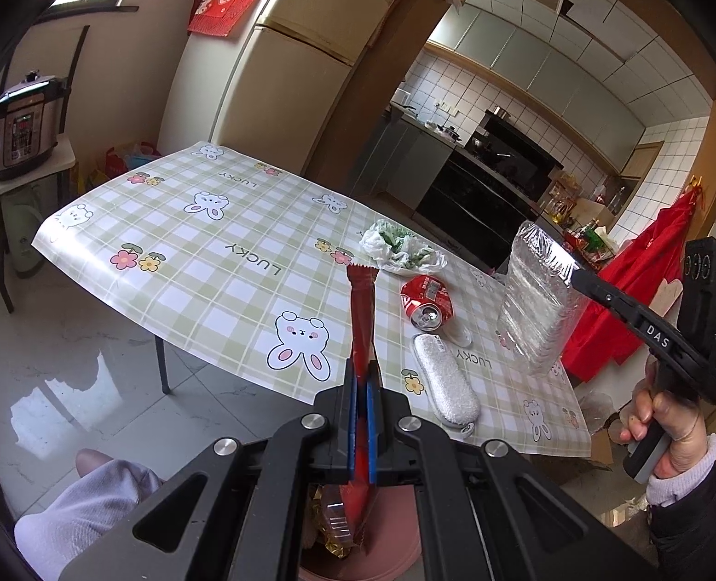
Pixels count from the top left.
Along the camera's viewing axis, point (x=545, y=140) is 79.1 in out.
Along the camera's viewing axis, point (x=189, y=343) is 10.4 in out.
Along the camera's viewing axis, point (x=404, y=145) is 78.5 in out.
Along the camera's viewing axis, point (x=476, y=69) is 74.1 in out.
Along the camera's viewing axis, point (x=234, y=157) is 25.2 in out.
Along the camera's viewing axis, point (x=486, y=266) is 90.7 in out.
